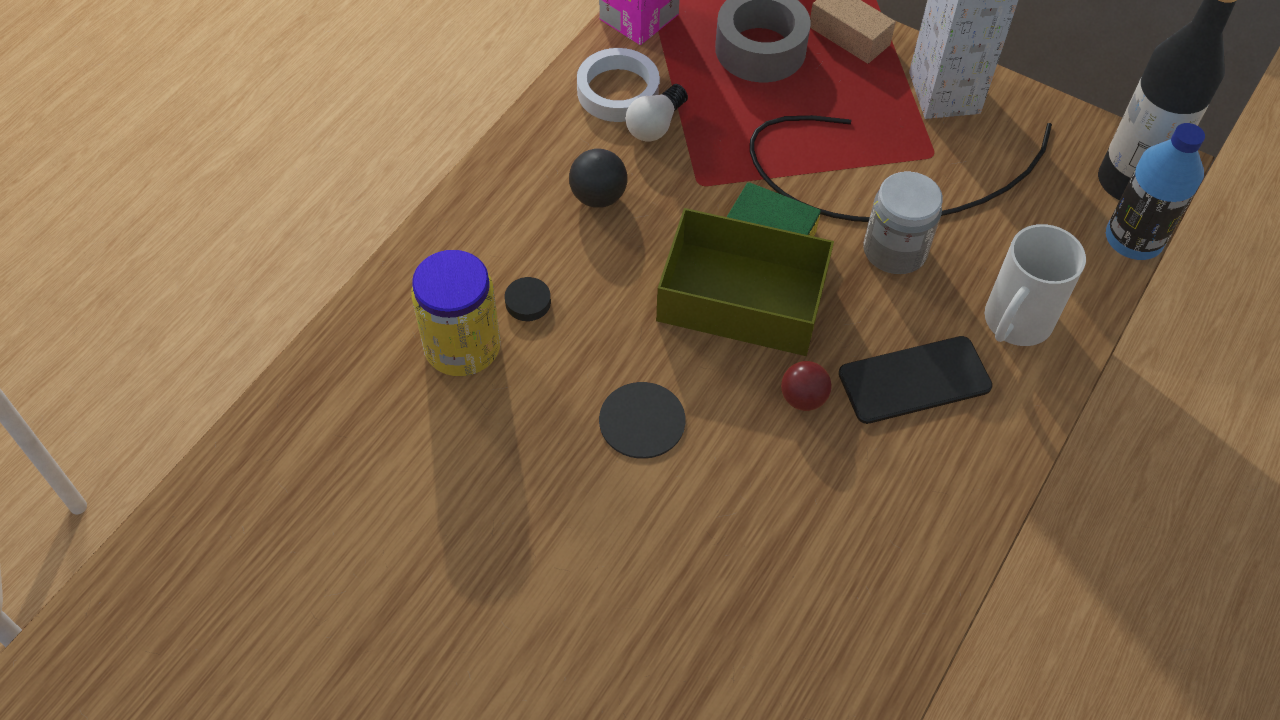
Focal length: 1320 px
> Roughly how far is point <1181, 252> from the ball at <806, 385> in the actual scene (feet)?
roughly 4.9 feet
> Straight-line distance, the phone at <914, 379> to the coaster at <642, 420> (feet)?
roughly 1.0 feet
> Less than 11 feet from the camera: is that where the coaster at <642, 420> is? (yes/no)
yes
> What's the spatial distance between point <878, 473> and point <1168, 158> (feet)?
roughly 1.5 feet
